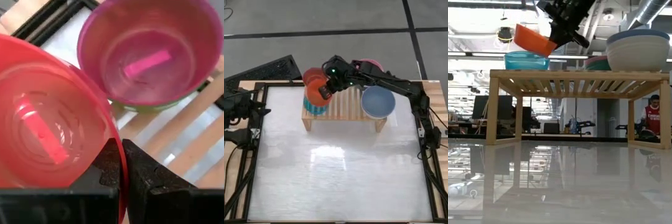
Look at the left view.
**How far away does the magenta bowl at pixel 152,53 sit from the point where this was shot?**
0.214 meters

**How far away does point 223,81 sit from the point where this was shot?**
0.208 meters

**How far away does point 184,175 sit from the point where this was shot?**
0.193 meters

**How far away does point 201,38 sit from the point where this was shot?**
0.185 meters

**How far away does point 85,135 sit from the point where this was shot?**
0.140 meters

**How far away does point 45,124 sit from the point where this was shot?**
0.144 meters

